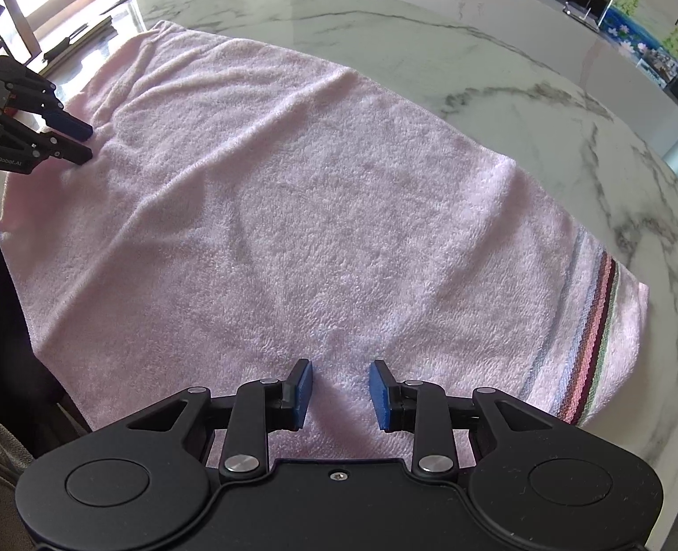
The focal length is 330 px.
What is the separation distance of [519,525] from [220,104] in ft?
1.00

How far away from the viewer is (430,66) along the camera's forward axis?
0.28 m

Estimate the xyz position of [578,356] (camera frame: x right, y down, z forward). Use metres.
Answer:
(0.157, 0.051, 0.171)

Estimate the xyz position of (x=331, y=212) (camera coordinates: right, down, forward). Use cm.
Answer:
(-0.5, -3.9, 20.4)

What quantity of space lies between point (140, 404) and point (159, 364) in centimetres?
2.7

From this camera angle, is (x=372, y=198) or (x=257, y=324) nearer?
(x=257, y=324)

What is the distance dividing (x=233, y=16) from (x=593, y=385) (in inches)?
21.59

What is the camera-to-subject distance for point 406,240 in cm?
19.8

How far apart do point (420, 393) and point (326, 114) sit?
214 mm

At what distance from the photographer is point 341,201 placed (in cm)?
20.7

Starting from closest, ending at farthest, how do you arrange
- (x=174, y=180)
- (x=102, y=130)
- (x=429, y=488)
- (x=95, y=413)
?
(x=429, y=488) < (x=95, y=413) < (x=174, y=180) < (x=102, y=130)

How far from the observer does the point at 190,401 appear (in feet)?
0.26

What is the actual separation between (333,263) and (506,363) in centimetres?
11.7

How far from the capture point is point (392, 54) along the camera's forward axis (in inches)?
11.09

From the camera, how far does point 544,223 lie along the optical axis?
207 mm

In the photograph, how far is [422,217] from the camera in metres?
0.20

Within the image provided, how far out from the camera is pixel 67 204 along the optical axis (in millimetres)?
208

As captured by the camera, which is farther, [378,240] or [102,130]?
[102,130]

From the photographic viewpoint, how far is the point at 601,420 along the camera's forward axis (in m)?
0.15

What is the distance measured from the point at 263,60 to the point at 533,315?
31.2 cm

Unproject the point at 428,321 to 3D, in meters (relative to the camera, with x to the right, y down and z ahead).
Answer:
(0.050, 0.025, 0.179)

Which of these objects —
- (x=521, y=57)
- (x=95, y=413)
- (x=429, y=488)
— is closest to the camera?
(x=429, y=488)

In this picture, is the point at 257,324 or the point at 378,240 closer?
the point at 257,324
